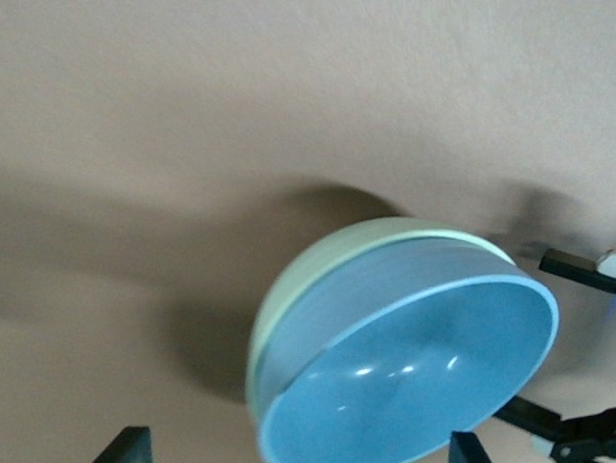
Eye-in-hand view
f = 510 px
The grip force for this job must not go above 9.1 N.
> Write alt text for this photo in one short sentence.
A blue bowl sits nested with a pale green bowl over a plain beige surface, with dark gripper parts at the edges.
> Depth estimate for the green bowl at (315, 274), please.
193 millimeters
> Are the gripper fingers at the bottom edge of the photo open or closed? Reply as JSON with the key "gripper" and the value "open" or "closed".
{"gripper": "open"}
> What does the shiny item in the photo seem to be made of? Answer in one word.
Plastic
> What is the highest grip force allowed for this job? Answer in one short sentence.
The highest grip force allowed is 9.1 N.
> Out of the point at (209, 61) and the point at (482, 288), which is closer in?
the point at (209, 61)
